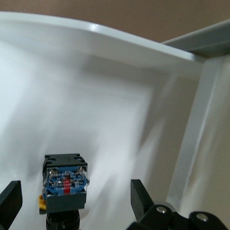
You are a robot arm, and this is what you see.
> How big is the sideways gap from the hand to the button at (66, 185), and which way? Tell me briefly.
Probably 0.7 cm left.
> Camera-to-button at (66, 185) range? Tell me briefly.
Around 14.5 cm.
